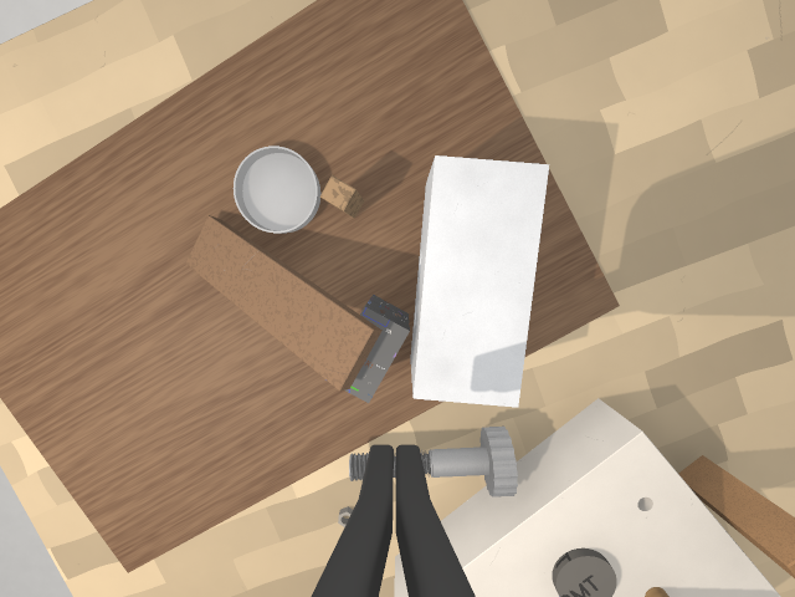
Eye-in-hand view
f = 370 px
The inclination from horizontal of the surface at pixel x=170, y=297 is 0°.
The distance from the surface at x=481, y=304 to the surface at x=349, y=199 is 10.2 centimetres.
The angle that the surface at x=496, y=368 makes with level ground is 0°.
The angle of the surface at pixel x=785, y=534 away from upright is 0°.
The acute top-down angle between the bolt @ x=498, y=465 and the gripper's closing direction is 4°.
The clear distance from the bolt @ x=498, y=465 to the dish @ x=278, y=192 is 17.3 centimetres.
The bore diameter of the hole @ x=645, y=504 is 1.0 centimetres.
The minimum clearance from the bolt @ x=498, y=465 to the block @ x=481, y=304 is 4.2 centimetres.
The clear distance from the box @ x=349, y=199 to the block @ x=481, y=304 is 4.5 centimetres.
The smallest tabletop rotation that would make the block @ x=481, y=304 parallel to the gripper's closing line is 86°.
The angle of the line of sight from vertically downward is 7°.
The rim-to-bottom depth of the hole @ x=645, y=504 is 0.9 centimetres.
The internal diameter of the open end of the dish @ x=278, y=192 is 5.8 centimetres.
